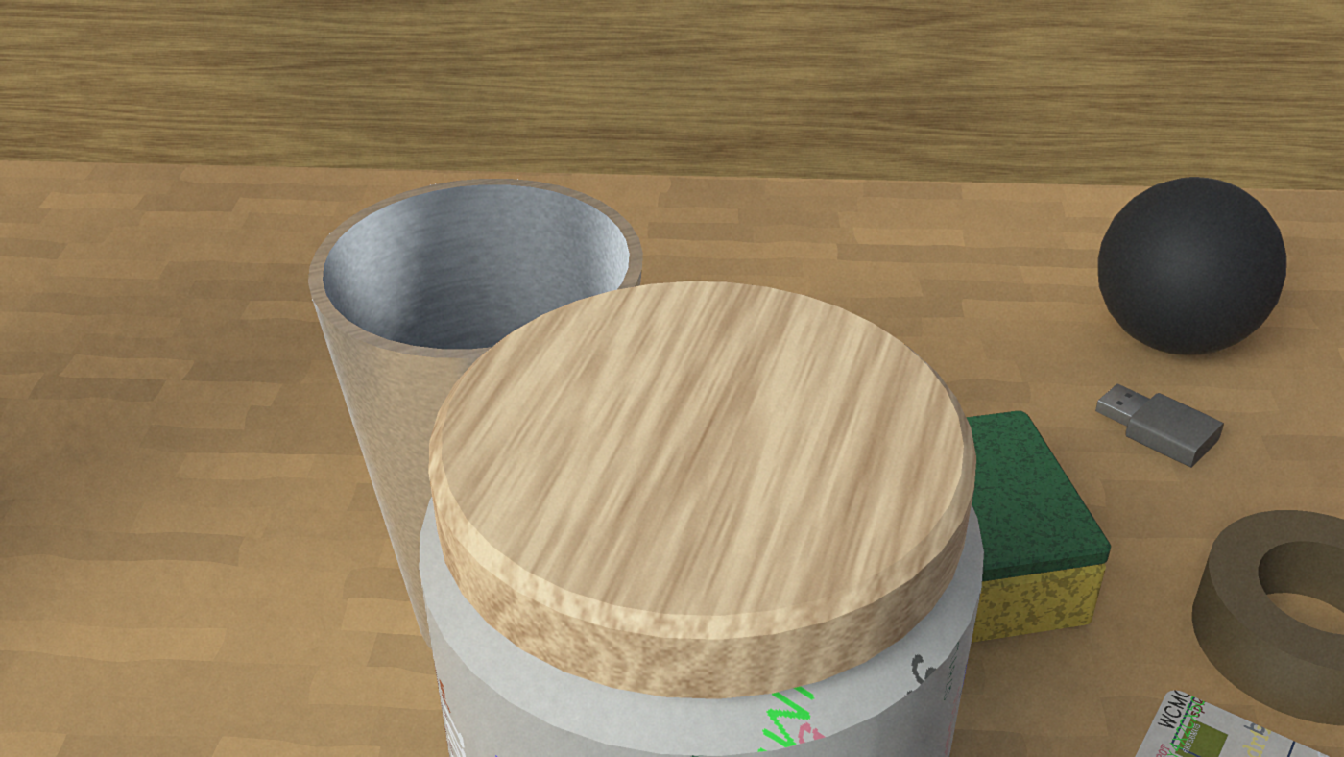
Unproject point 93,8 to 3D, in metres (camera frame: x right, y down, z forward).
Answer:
(-0.307, -0.197, 0.730)

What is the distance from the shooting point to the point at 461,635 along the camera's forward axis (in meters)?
0.188

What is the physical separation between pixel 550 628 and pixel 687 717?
0.021m

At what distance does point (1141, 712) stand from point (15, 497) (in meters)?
0.314

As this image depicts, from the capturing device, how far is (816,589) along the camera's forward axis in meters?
0.170

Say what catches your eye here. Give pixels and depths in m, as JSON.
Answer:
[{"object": "ball", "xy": [1191, 266], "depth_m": 0.414}, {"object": "jar", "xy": [701, 534], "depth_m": 0.178}]

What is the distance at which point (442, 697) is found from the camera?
8.18 inches

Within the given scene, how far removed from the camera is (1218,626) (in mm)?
341

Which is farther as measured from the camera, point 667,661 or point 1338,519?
point 1338,519

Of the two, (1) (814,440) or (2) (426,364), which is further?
(2) (426,364)

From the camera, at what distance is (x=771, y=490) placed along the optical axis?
184 millimetres

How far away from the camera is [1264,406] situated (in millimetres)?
429

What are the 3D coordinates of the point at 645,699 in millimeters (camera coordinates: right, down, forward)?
(-3, 41, 176)

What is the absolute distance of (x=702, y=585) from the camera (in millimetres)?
170

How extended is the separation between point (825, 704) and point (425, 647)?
19.5 centimetres

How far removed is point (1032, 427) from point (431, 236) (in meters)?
0.170

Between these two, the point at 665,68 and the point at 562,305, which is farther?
the point at 665,68

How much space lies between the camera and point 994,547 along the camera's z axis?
13.33 inches
